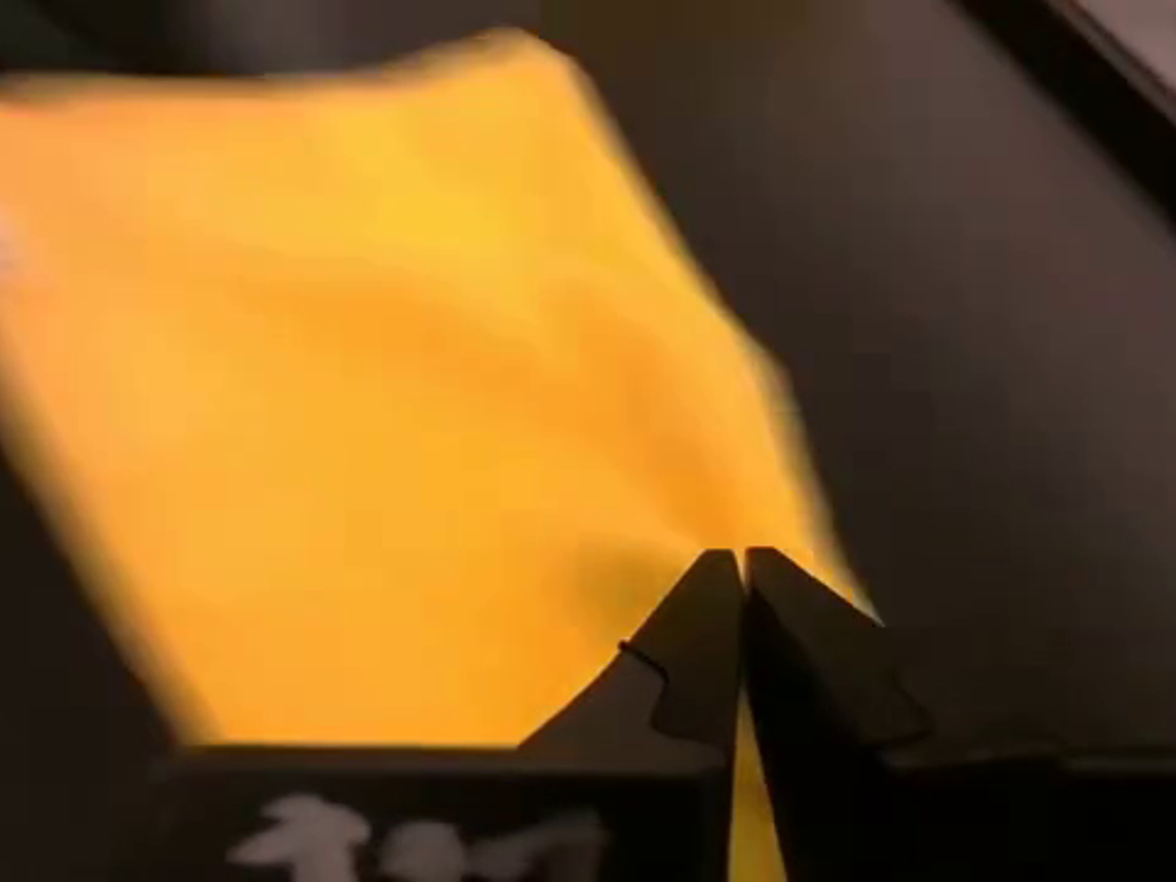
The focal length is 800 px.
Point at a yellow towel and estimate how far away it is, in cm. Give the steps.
Position in the image: (363, 390)
Endpoints: (35, 486), (654, 208)
Size in the image = √((654 − 35)² + (486 − 208)²) = 679 px
True size ≈ 18.7 cm
Distance = focal length × true size ÷ size in the image = 800 × 18.7 ÷ 679 = 22.0 cm
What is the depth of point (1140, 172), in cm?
32.6
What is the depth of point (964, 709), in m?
0.06
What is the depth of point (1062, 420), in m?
0.25
